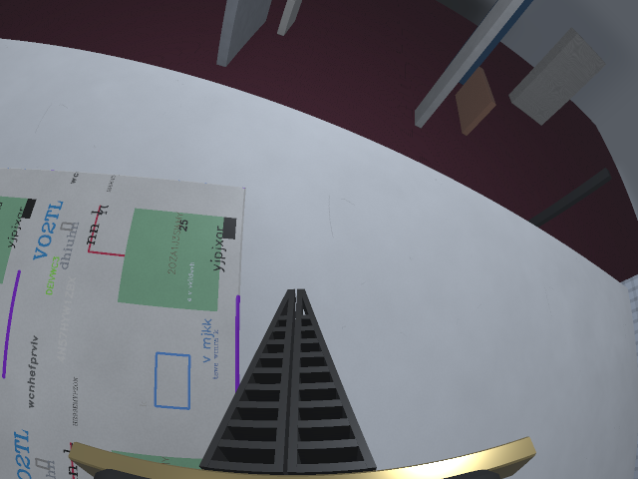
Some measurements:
- how much further back is the point at <189, 153> compared to the box near <115, 317>
Use a full sentence.
- Seen from the camera, the point at <189, 153> lies further off than the box near <115, 317> by about 6.0 cm.
- Give an estimate of the distance between the box near <115, 317> and the point at <192, 58>. Use a full sentence.
- As the crow flies, the box near <115, 317> to the point at <192, 58> is 157.4 cm.
- How far is the point at <242, 291> from where the picture was taken? Use a full sentence.
- The depth at the point at <242, 291> is 13.4 cm.
- Give an estimate of the distance between the point at <289, 281> and the point at <189, 153>. Use a full sentence.
- The vector from the point at <289, 281> to the point at <189, 153> has a length of 8.4 cm.
- What distance separates the point at <145, 51> from the camera? Use a full sentence.
- From the viewpoint of this photo, the point at <145, 51> is 121.8 cm away.
- Compute the depth of the point at <244, 262> in camera coordinates. Use a full sentence.
- The point at <244, 262> appears at a camera distance of 14.0 cm.
